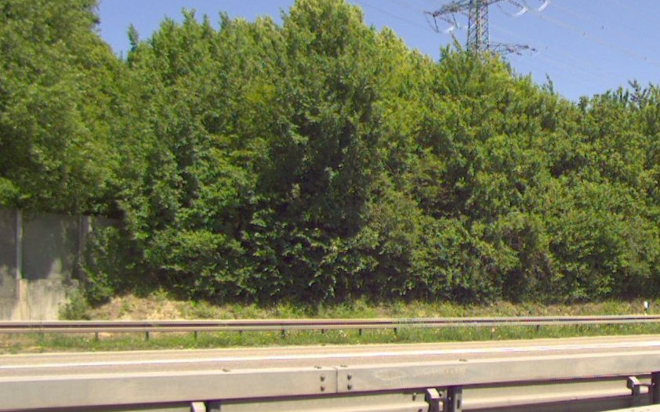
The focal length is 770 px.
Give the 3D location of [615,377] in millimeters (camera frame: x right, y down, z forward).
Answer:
(2455, 1409, 6300)

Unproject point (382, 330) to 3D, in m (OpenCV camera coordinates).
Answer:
(1.72, 3.90, 25.05)

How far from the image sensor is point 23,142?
23.8 metres

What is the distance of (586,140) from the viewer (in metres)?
38.6

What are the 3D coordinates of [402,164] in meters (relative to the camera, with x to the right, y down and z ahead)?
(3.04, -1.65, 32.11)

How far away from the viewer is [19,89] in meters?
23.7

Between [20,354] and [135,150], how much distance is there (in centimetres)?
1016

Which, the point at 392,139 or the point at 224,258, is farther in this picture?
the point at 392,139

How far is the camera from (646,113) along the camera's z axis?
137ft

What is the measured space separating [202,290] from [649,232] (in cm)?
2390

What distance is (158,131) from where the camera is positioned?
27349mm

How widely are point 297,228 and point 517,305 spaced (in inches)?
439

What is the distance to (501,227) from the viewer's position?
32780 mm

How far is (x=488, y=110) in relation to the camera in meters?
32.8

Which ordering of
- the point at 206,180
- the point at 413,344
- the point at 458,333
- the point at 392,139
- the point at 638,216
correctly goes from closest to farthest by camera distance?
the point at 413,344, the point at 458,333, the point at 206,180, the point at 392,139, the point at 638,216

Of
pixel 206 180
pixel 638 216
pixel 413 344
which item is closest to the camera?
pixel 413 344

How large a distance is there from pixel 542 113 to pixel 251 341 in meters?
21.5

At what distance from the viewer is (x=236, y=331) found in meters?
23.3

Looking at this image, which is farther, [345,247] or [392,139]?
[392,139]

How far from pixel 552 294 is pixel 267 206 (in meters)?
15.0

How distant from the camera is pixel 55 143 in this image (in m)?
25.8

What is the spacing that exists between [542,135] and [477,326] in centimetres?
1376

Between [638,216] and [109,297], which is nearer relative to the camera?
[109,297]
